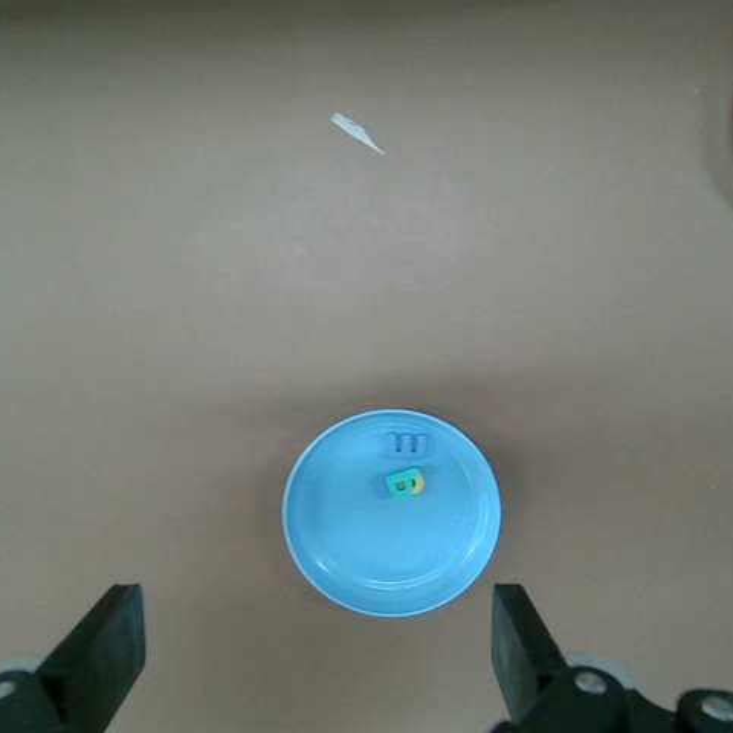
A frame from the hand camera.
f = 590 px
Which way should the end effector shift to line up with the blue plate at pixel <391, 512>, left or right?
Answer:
Right, as far as I can tell.
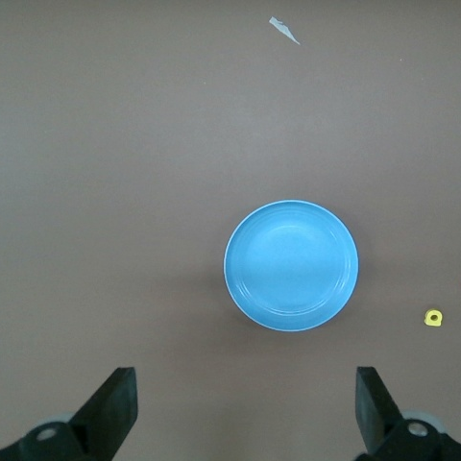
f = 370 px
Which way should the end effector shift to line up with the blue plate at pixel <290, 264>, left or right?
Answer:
Right, as far as I can tell.
